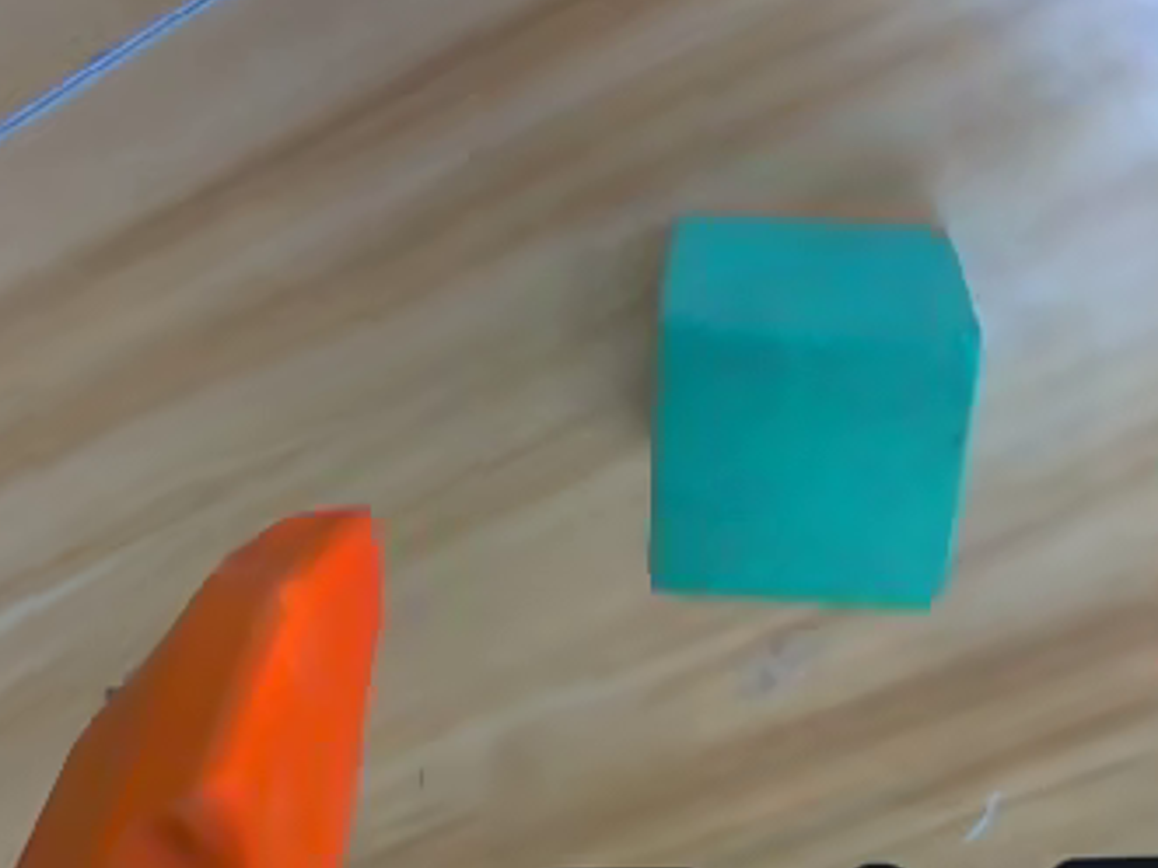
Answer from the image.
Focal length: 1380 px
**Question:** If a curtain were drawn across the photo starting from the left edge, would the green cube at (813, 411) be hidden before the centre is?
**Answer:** no

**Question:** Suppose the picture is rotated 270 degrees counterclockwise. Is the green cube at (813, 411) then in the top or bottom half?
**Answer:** bottom

